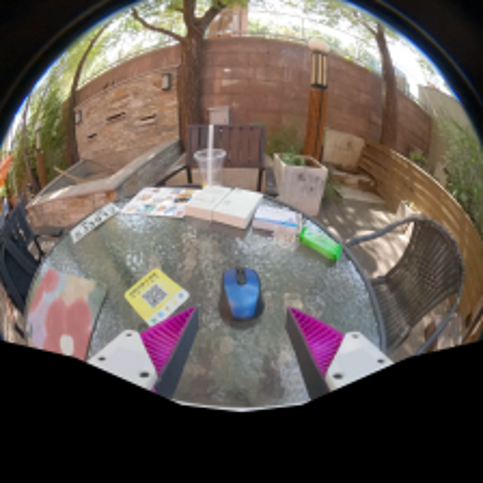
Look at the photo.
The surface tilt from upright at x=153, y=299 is 89°.
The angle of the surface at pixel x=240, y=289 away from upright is 86°.
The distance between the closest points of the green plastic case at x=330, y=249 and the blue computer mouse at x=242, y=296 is 13.9 centimeters.
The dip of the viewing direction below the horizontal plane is 41°.
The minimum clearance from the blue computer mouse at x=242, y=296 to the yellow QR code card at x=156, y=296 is 5.1 centimeters.
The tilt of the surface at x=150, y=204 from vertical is 89°.
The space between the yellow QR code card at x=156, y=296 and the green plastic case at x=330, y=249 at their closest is 23.5 centimeters.
